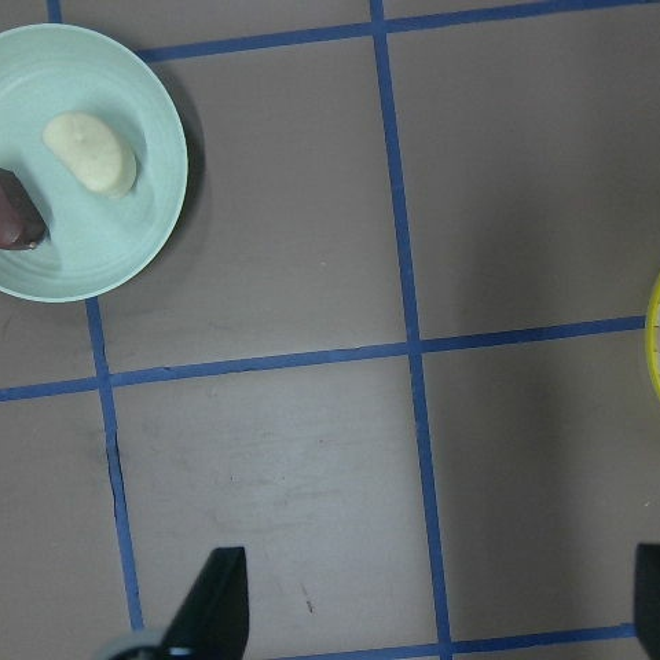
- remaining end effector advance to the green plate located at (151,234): 0.33 m
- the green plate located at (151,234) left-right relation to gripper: Left
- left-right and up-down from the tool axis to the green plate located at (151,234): Left 0.19 m, up 0.09 m
